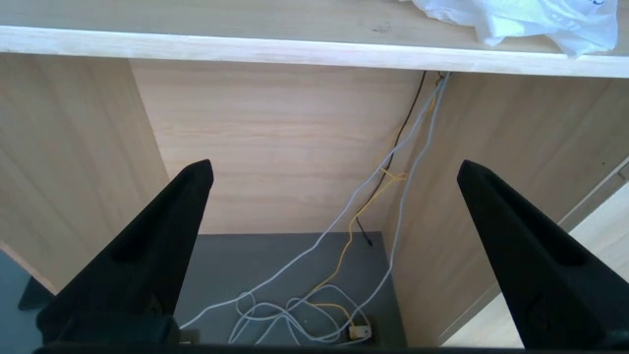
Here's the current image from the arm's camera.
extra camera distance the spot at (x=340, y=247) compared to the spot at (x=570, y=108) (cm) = 71
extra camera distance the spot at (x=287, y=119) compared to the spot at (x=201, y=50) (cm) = 58
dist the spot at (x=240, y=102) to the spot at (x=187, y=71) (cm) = 14
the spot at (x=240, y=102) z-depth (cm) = 79
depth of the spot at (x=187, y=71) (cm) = 72
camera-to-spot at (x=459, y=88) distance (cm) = 69
